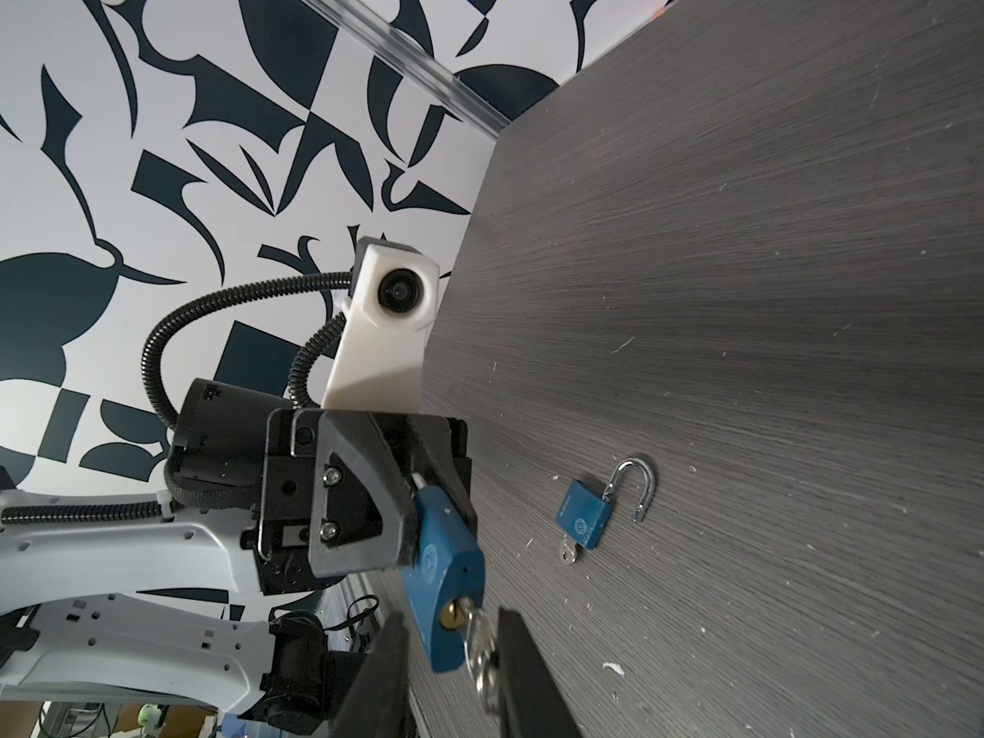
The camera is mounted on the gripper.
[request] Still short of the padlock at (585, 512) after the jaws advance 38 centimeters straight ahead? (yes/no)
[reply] no
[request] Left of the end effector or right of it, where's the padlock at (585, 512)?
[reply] That's right.
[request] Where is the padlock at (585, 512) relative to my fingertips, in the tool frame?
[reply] Move the gripper 9.8 centimeters right, 12.7 centimeters down and 17.6 centimeters forward.
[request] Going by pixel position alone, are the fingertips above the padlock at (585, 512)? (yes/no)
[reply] No.
